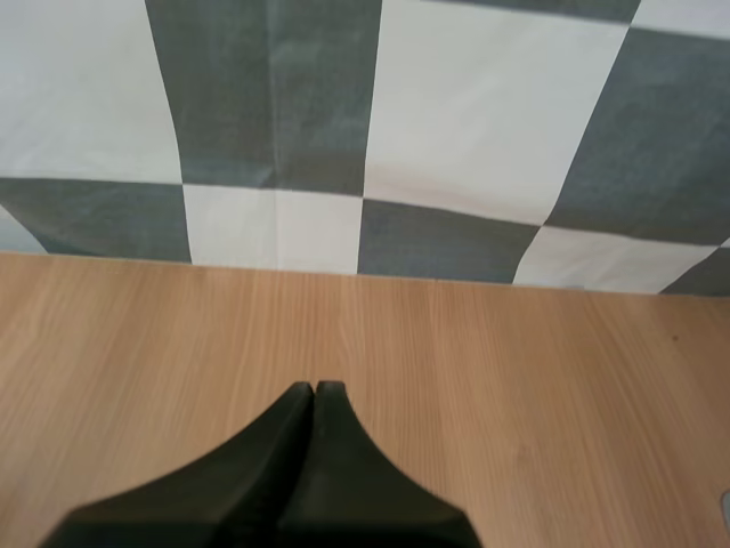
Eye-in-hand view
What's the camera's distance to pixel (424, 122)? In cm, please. 32.6 cm
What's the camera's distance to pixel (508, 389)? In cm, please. 36.3 cm
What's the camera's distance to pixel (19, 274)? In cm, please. 38.6 cm
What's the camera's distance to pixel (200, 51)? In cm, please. 30.3 cm
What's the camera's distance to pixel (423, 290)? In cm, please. 42.0 cm
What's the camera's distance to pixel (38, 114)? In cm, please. 33.3 cm
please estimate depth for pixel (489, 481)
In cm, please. 31.6 cm
